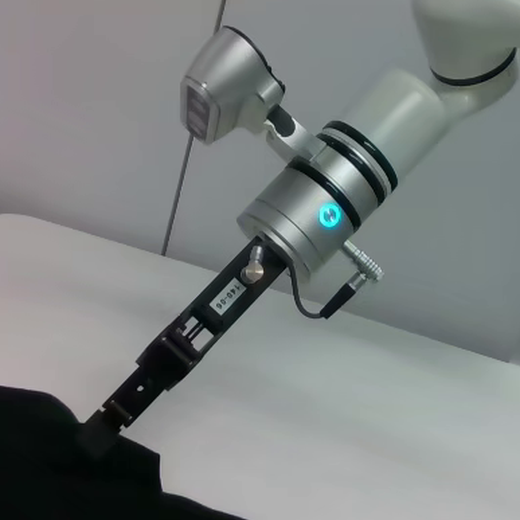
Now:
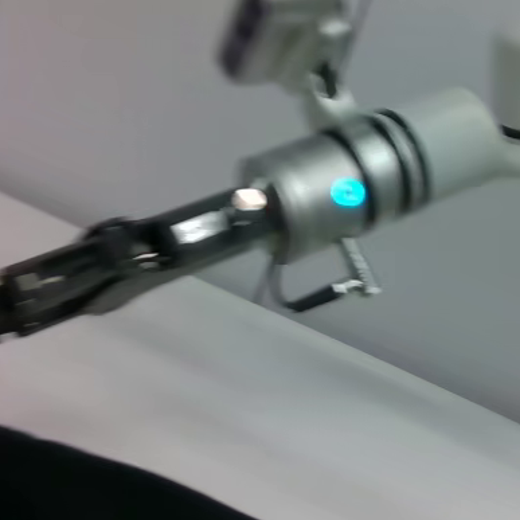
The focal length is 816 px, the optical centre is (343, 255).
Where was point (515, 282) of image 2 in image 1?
[426, 199]
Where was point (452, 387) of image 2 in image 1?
[373, 311]
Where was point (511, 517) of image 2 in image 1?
[437, 434]
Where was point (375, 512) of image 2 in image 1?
[298, 448]
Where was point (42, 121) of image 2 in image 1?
out of view
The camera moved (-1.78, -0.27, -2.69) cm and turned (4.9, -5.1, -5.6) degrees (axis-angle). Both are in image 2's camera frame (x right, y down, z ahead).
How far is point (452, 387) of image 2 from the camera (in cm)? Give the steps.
Same point in image 1: (373, 311)
Lens distortion: small
Without the rotation = (373, 311) rotated by (-4.9, 5.1, 5.6) degrees = (438, 389)
Shift in x = 438 − 452 = -14 px
Pixels from centre = 438 − 343 = 95 px
Depth = (focal length × move right − pixels from centre × move ahead) ÷ shift = (816 × (-1.78) − 95 × (-2.69)) ÷ (-14) = (-1452.48 − (-255.55)) ÷ (-14) = -1196.93 ÷ (-14) = 85.5 cm
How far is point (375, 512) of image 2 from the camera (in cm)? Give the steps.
Same point in image 1: (298, 448)
Lens distortion: small
Without the rotation = (298, 448) rotated by (-4.9, 5.1, 5.6) degrees = (348, 521)
Shift in x = 348 − 375 = -27 px
Pixels from centre = 348 − 343 = 5 px
Depth = (focal length × move right − pixels from centre × move ahead) ÷ shift = (816 × (-1.78) − 5 × (-2.69)) ÷ (-27) = (-1452.48 − (-13.45)) ÷ (-27) = -1439.03 ÷ (-27) = 53.3 cm
